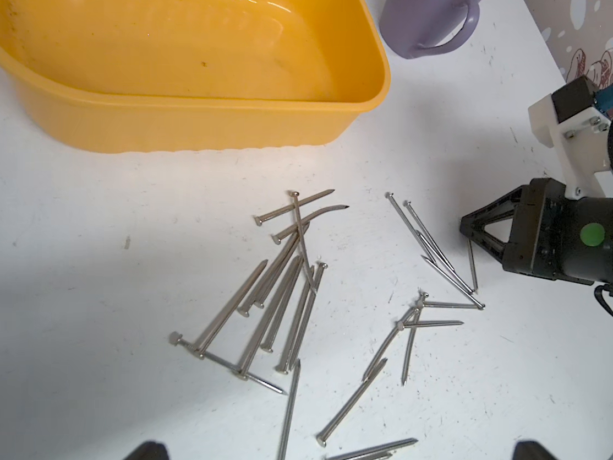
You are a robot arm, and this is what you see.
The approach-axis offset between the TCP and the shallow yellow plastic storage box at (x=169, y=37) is 24.9 cm.
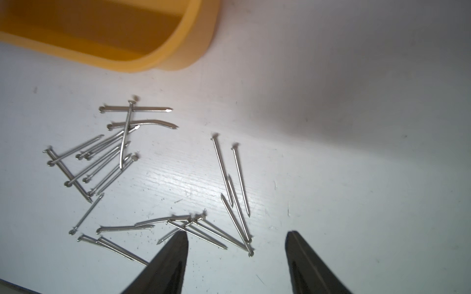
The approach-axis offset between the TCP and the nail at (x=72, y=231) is 7.8 cm.
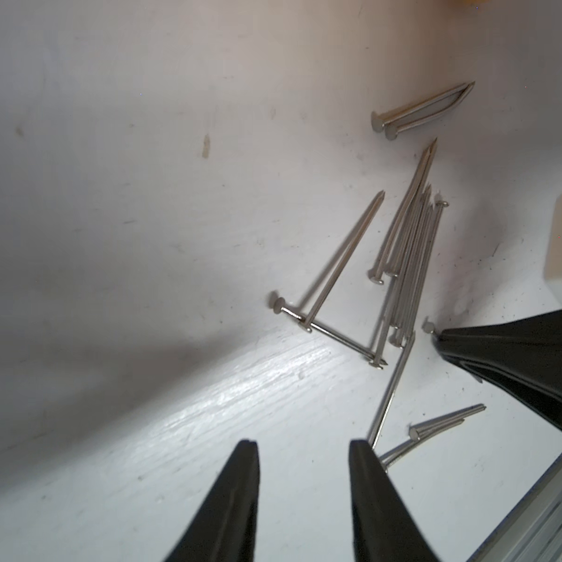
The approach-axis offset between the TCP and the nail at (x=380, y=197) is 9.2 cm.
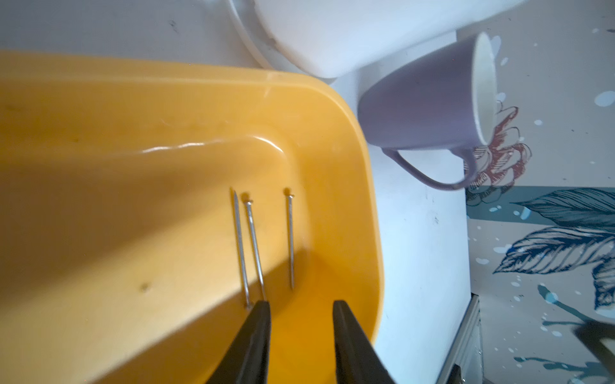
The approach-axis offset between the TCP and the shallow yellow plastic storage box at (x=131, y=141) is 3.9 cm.
